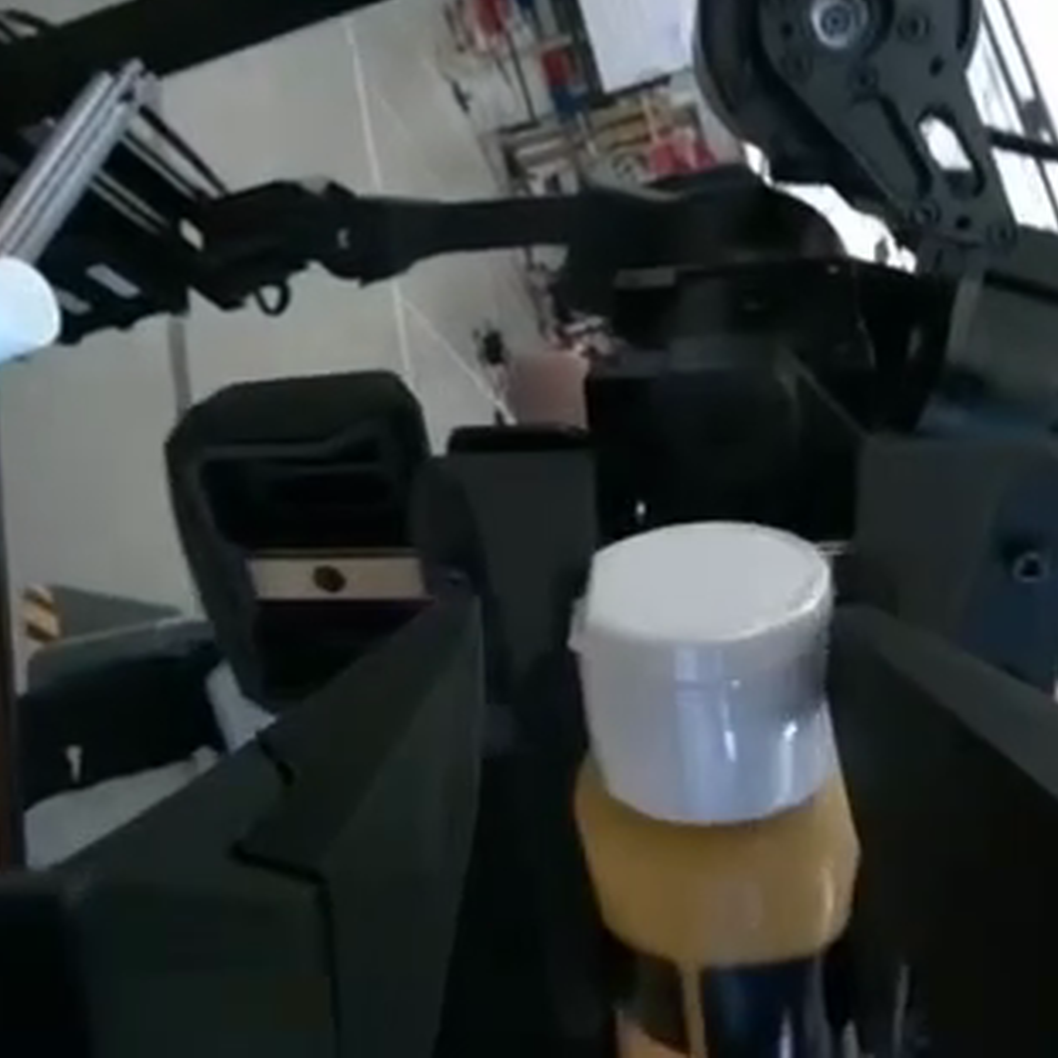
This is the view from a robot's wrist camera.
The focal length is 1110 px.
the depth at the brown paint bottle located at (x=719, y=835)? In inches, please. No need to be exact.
4 in.

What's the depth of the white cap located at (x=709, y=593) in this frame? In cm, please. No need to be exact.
11 cm.

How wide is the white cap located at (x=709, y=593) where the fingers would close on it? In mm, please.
23 mm.

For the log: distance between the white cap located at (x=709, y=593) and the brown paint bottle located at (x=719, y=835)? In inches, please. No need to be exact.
1 in.

